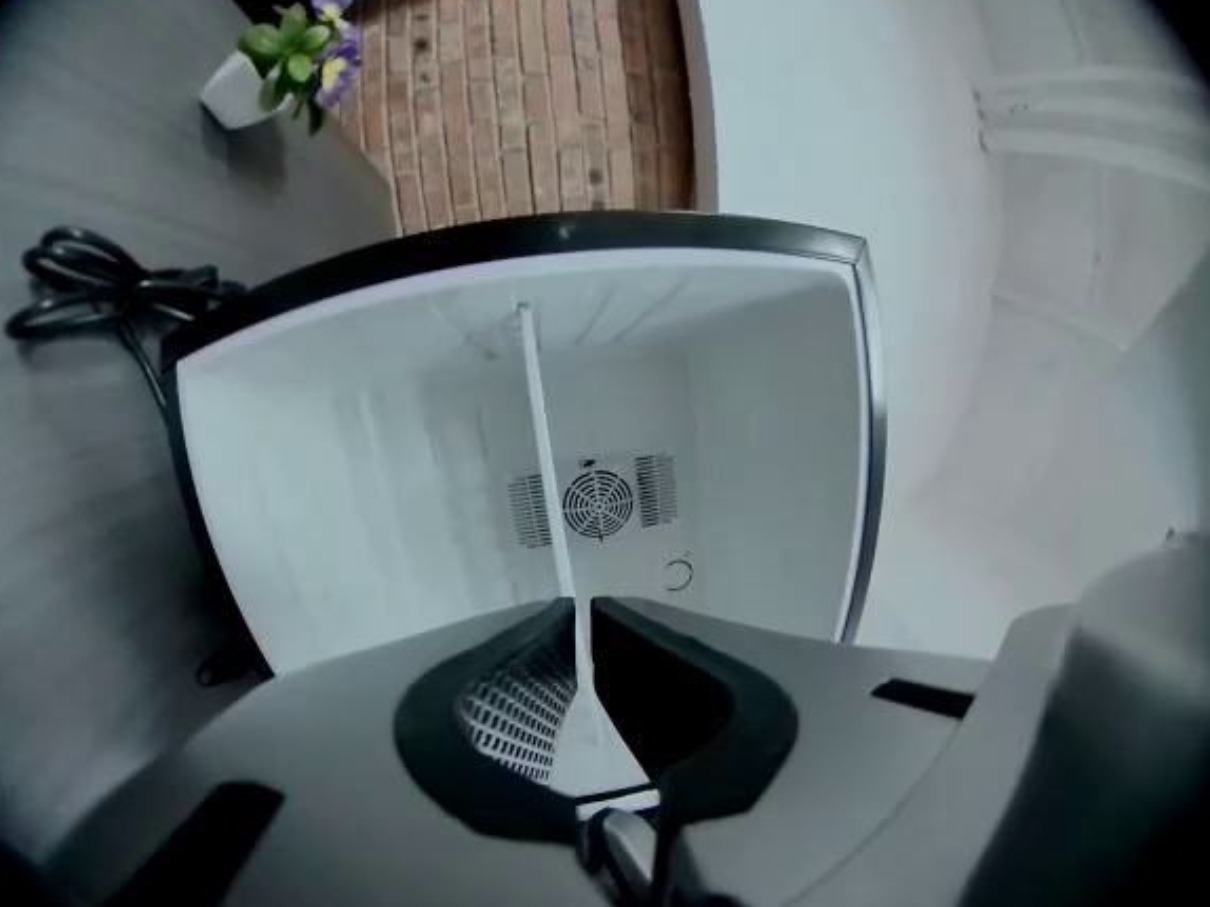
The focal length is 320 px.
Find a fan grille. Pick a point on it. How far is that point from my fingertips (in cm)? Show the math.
Where the fingertips would meet: pixel (598, 591), depth ~ 11.0 cm
Fan grille: pixel (595, 505), depth ~ 35.4 cm
Forward = object depth - fingertip depth = 35.4 - 11.0 = 24.4 cm
Right of the fingertips ~ 1.3 cm
Down from the fingertips ~ 1.4 cm
Straight-line distance = sqrt(forward**2 + right**2 + down**2) = sqrt(24.4**2 + 1.3**2 + 1.4**2) = 24.5 cm
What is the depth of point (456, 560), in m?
0.349
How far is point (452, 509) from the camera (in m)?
0.342
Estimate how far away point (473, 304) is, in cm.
14.8
